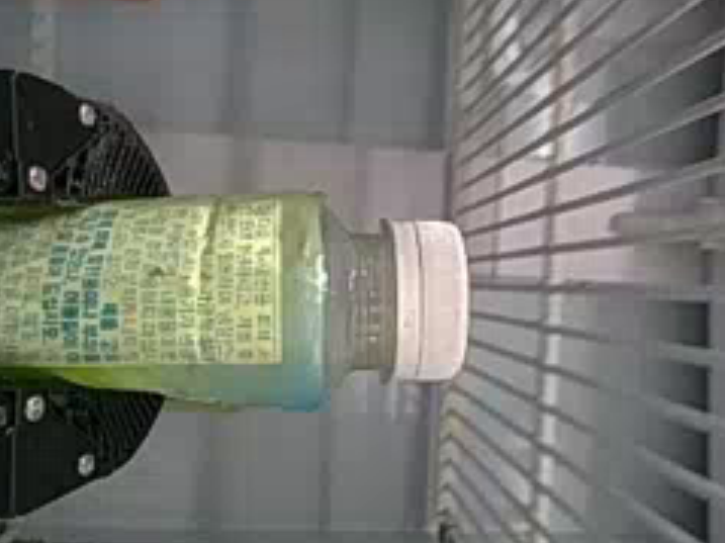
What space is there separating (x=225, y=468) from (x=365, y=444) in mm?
101

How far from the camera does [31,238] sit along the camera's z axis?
6.10 inches

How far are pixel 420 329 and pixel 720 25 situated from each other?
446 millimetres

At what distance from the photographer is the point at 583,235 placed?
1.534 ft

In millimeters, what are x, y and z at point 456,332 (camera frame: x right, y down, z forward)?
(23, 15, 158)

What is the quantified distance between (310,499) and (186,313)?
14.21 inches

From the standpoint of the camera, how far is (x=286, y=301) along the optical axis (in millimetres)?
145

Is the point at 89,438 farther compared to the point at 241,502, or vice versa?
the point at 241,502

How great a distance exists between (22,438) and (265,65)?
380 mm

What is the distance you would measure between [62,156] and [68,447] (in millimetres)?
63

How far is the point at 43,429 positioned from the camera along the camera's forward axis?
13.3 centimetres

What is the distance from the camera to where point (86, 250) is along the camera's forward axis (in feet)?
0.495

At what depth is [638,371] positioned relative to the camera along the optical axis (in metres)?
0.490

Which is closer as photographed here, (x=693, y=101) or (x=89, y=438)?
(x=89, y=438)

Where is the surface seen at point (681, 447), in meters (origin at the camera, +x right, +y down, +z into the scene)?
(0.241, 0.134, 0.489)

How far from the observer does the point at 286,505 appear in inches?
18.49

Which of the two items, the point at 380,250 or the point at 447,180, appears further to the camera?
the point at 447,180

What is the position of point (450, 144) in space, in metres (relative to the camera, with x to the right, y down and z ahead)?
(0.062, -0.090, 0.467)

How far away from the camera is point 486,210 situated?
41.7 cm

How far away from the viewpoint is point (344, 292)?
0.503 ft

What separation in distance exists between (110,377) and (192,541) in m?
0.322
